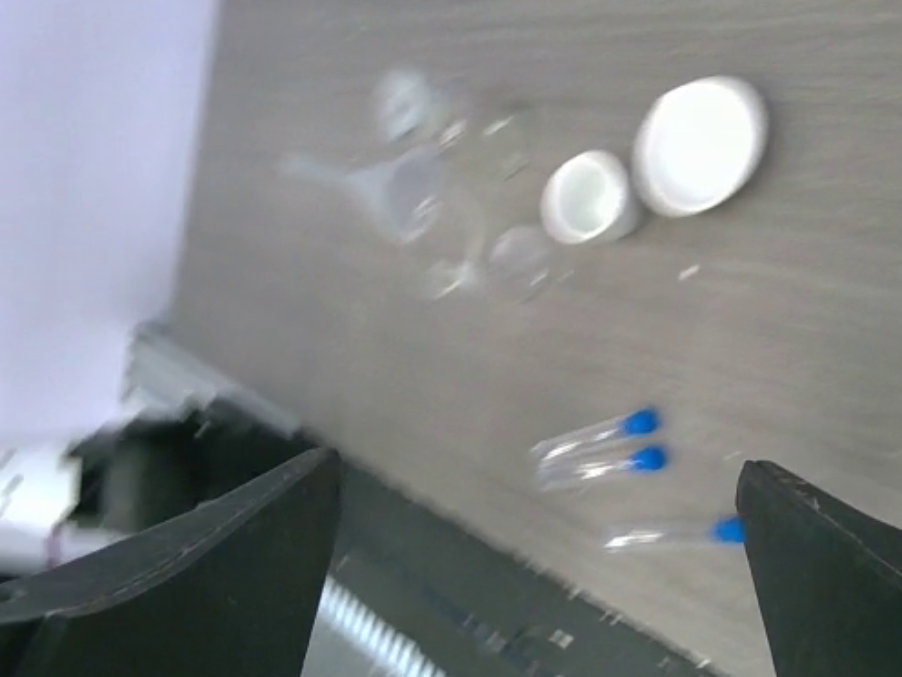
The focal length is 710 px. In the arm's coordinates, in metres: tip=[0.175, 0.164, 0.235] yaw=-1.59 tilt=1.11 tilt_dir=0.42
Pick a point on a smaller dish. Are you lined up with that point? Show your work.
Smaller dish: pixel (699, 146)
Going straight down, the gripper lands at: (859, 450)
Offset right in the image ≈ -0.068 m
Offset up in the image ≈ 0.151 m
Image right, in the arm's axes = (cos(yaw), sin(yaw)) = (cos(-1.59), sin(-1.59)) = (-0.019, -1.000)
Image up, in the arm's axes = (-sin(yaw), cos(yaw)) = (1.000, -0.019)
Move = offset right × image right + offset up × image up = -0.068 × (-0.019, -1.000) + 0.151 × (1.000, -0.019) = (0.152, 0.065) m
New position = tip + move = (0.175, 0.164) + (0.152, 0.065) = (0.327, 0.229) m
Length of the move = √(0.152² + 0.065²) = 0.165 m
Lined up (within 0.02 m)? 0.165 ≥ 0.02, so no
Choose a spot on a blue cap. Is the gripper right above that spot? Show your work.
Blue cap: pixel (642, 423)
Going straight down, the gripper lands at: (859, 450)
Offset right in the image ≈ -0.105 m
Offset up in the image ≈ 0.012 m
Image right, in the arm's axes = (cos(yaw), sin(yaw)) = (cos(-1.59), sin(-1.59)) = (-0.019, -1.000)
Image up, in the arm's axes = (-sin(yaw), cos(yaw)) = (1.000, -0.019)
Move = offset right × image right + offset up × image up = -0.105 × (-0.019, -1.000) + 0.012 × (1.000, -0.019) = (0.014, 0.105) m
New position = tip + move = (0.175, 0.164) + (0.014, 0.105) = (0.189, 0.269) m
Length of the move = √(0.014² + 0.105²) = 0.106 m
Lined up (within 0.02 m)? 0.106 ≥ 0.02, so no
